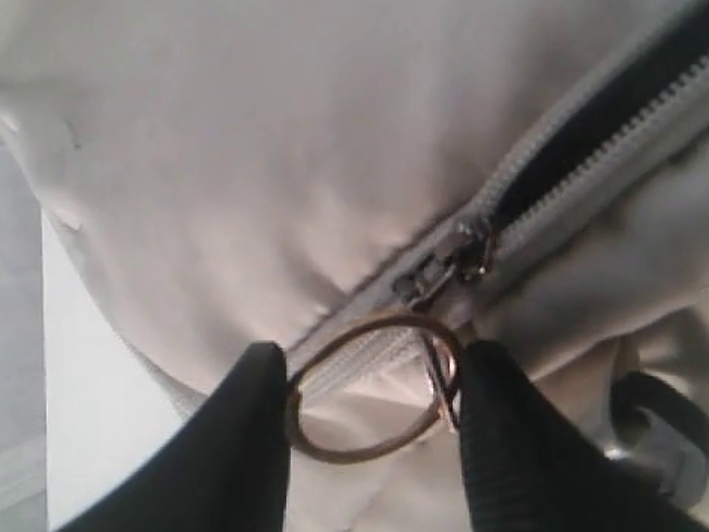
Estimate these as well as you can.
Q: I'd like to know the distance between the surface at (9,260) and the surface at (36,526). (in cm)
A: 27.9
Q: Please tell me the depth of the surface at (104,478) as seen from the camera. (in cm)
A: 56.3
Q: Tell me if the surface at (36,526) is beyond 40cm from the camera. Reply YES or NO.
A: YES
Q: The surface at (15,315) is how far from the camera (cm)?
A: 67.9
